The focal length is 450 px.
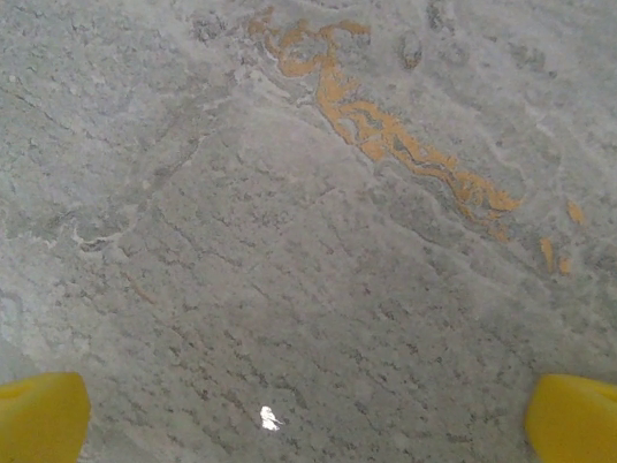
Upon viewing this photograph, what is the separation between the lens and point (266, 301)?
10.4 centimetres

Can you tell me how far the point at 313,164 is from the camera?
10.1 centimetres

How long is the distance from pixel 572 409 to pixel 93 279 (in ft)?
0.36

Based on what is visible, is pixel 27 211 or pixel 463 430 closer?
pixel 463 430

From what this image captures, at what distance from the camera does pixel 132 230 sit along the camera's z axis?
111mm

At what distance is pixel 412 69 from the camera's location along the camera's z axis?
0.318 feet

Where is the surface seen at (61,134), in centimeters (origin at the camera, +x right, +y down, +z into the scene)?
(-6.3, -2.5, 11.5)

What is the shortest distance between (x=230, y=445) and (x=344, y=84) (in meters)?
0.09

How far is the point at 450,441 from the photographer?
9.6cm

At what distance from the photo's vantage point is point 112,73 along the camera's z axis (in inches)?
4.39

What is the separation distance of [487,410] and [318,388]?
3.6cm

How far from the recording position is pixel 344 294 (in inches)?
3.95

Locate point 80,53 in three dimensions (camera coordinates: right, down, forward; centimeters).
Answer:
(-5.8, -4.5, 11.3)

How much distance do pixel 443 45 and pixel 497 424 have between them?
0.264 ft

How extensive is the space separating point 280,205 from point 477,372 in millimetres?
56

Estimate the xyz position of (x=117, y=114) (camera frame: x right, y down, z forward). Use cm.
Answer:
(-4.7, -2.9, 11.1)

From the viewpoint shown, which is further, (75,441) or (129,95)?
(129,95)

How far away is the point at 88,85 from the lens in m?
0.11

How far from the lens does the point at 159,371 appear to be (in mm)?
110

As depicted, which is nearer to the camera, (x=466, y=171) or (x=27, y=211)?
(x=466, y=171)

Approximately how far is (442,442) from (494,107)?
2.82 inches
